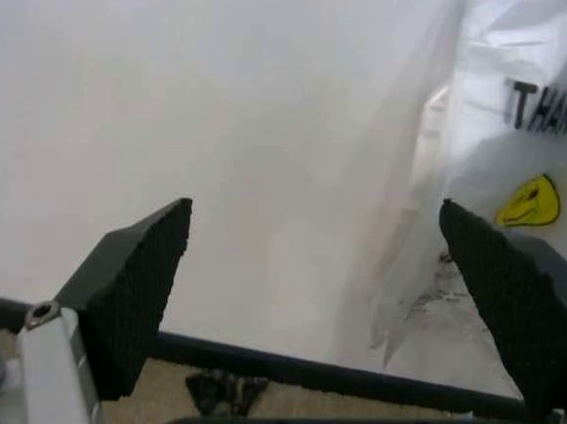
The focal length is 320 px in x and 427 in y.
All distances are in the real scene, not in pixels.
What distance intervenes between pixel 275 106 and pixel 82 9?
200mm

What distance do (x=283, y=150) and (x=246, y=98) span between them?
62mm

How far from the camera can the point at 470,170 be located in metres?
0.28

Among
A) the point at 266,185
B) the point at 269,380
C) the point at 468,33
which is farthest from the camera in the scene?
the point at 269,380

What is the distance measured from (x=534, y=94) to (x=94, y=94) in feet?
1.40

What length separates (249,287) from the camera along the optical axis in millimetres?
470

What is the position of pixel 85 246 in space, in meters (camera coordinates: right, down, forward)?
(-0.273, 0.035, 0.438)

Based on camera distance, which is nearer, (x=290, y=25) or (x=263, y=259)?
(x=290, y=25)

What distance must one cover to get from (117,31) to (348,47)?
23.2cm

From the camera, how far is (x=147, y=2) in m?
0.30

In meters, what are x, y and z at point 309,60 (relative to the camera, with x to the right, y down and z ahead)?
(0.027, -0.117, 0.325)

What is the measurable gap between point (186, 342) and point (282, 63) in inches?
14.82

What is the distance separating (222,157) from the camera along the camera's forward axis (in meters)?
0.38

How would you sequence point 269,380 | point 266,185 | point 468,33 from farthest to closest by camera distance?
point 269,380
point 266,185
point 468,33

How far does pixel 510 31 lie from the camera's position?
0.881 ft

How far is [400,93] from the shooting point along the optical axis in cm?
33.9

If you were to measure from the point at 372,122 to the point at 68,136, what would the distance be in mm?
347

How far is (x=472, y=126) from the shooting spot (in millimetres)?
271

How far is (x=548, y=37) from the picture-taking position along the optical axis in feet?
0.87

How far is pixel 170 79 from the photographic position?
0.34 metres

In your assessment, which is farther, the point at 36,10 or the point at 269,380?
the point at 269,380

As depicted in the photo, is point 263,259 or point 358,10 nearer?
point 358,10

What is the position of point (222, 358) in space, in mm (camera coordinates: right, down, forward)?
(-104, 186, 539)
